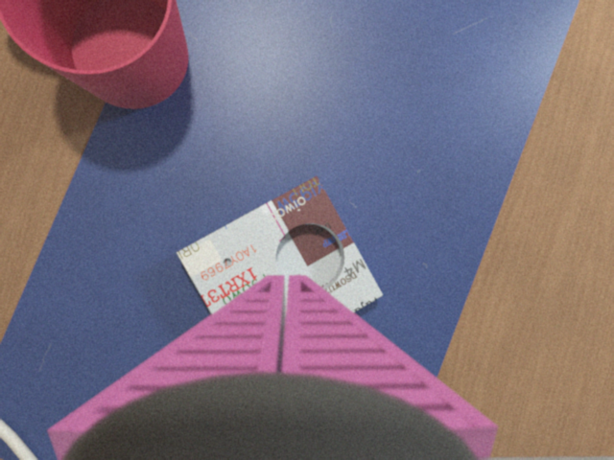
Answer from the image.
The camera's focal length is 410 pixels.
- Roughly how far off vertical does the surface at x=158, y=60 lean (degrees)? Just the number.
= 4
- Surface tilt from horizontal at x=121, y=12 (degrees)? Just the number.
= 0
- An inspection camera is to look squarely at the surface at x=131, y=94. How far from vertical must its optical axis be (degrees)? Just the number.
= 86
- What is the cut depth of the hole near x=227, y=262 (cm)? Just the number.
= 0.4
